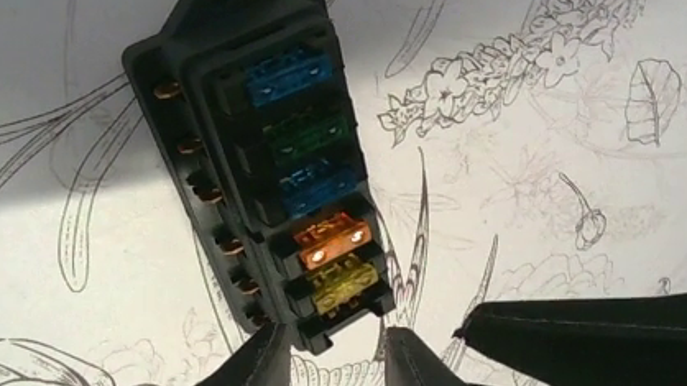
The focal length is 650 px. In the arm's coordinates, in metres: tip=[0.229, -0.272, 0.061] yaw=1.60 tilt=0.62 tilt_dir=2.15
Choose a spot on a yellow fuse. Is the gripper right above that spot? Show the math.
Yellow fuse: at (344, 278)
Where the gripper would land: (264, 281)
Gap right in the picture ≈ 0.021 m
Gap up in the picture ≈ -0.004 m
Picture right, in the arm's axes = (cos(yaw), sin(yaw)) = (cos(1.60), sin(1.60)) = (-0.029, 1.000)
Picture up, in the arm's axes = (-sin(yaw), cos(yaw)) = (-1.000, -0.029)
Move = gap right × picture right + gap up × picture up = 0.021 × (-0.029, 1.000) + (-0.004) × (-1.000, -0.029) = (0.003, 0.021) m
New position = tip + move = (0.229, -0.272) + (0.003, 0.021) = (0.232, -0.251) m
Length of the move = √(0.003² + 0.021²) = 0.021 m
Lined up (within 0.02 m)? 0.021 ≥ 0.02, so no
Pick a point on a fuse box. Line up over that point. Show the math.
Fuse box: at (240, 89)
Where the gripper would land: (264, 281)
Gap right in the picture ≈ -0.003 m
Gap up in the picture ≈ 0.052 m
Picture right, in the arm's axes = (cos(yaw), sin(yaw)) = (cos(1.60), sin(1.60)) = (-0.029, 1.000)
Picture up, in the arm's axes = (-sin(yaw), cos(yaw)) = (-1.000, -0.029)
Move = gap right × picture right + gap up × picture up = -0.003 × (-0.029, 1.000) + 0.052 × (-1.000, -0.029) = (-0.052, -0.005) m
New position = tip + move = (0.229, -0.272) + (-0.052, -0.005) = (0.177, -0.277) m
Length of the move = √((-0.052)² + (-0.005)²) = 0.052 m
Lined up already (within 0.02 m)? 0.052 ≥ 0.02, so no
